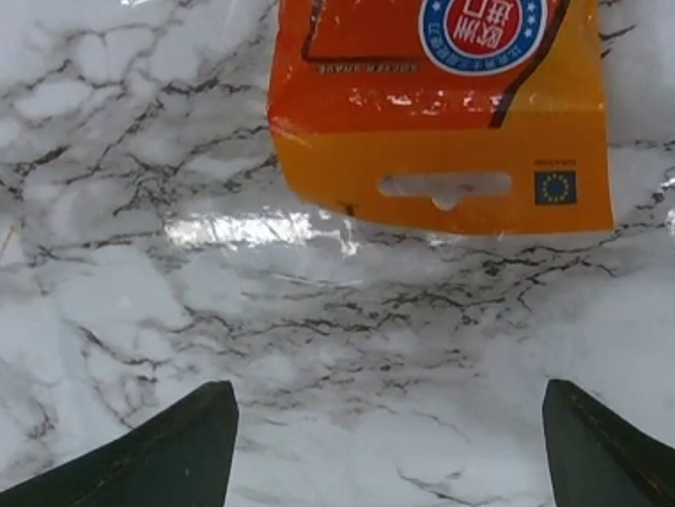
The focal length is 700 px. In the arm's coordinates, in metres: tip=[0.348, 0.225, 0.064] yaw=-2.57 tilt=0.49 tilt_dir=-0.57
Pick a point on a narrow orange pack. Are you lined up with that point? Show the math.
Narrow orange pack: pixel (436, 87)
Spot straight below the gripper: (431, 307)
Gap right in the picture ≈ 0.006 m
Gap up in the picture ≈ 0.061 m
Picture right, in the arm's axes = (cos(yaw), sin(yaw)) = (cos(-2.57), sin(-2.57)) = (-0.841, -0.541)
Picture up, in the arm's axes = (-sin(yaw), cos(yaw)) = (0.541, -0.841)
Move = gap right × picture right + gap up × picture up = 0.006 × (-0.841, -0.541) + 0.061 × (0.541, -0.841) = (0.028, -0.055) m
Target = tip + move = (0.348, 0.225) + (0.028, -0.055) = (0.376, 0.170) m
Distance to move = √(0.028² + (-0.055)²) = 0.062 m
Lined up (within 0.02 m)? 0.062 ≥ 0.02, so no
